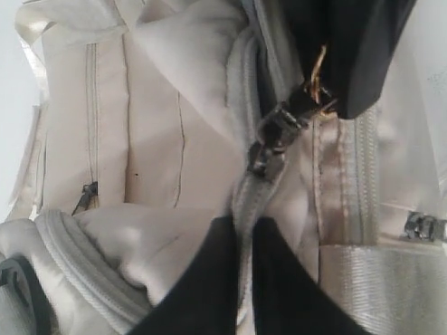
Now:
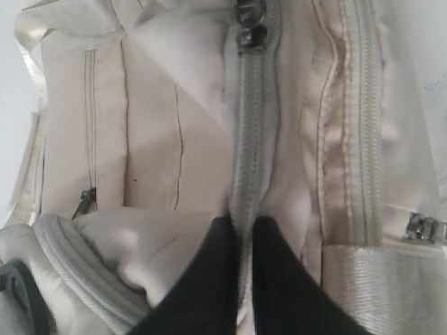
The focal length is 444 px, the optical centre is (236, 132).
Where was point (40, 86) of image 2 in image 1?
[41, 79]
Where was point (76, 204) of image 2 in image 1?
[77, 198]
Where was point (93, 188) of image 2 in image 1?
[95, 182]
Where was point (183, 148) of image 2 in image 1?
[185, 141]
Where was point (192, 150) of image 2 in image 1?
[194, 144]
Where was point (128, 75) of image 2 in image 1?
[130, 68]
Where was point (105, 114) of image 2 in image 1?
[106, 108]
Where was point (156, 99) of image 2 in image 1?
[158, 92]
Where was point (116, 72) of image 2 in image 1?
[117, 66]
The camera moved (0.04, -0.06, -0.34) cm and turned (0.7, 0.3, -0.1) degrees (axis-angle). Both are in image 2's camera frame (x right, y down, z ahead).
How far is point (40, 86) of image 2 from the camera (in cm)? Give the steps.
Match in image 1: (41, 79)
Lens distortion: small
Corrected for the turn = (41, 79) rotated by (-0.7, -0.3, 0.1) degrees = (39, 84)
Parallax in y = 84 - 86 = -2 px, too small to triangulate
Depth ~ 46.7 cm
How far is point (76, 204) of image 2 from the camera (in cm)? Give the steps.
Match in image 1: (77, 198)
Lens distortion: small
Corrected for the turn = (77, 198) rotated by (-0.7, -0.3, 0.1) degrees = (74, 203)
Parallax in x = 74 - 76 = -2 px, too small to triangulate
Depth ~ 37.7 cm
